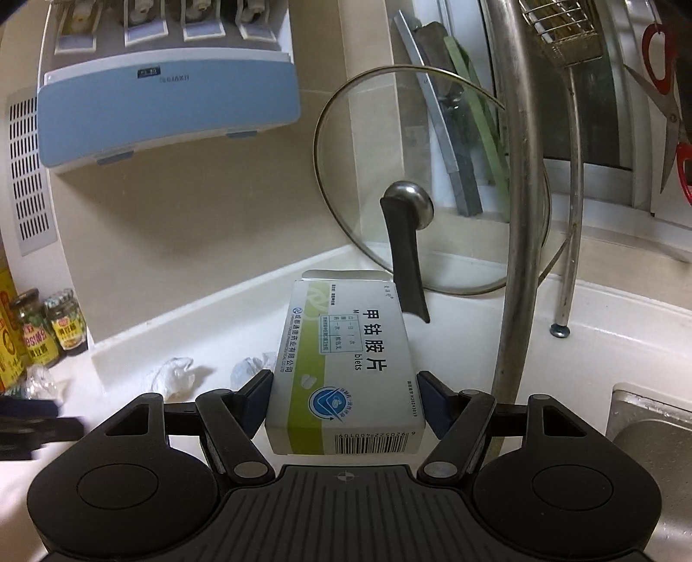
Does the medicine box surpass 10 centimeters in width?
no
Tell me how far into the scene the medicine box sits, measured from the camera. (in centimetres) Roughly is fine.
13
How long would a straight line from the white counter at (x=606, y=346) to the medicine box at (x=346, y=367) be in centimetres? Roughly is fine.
36
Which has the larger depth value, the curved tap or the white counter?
white counter
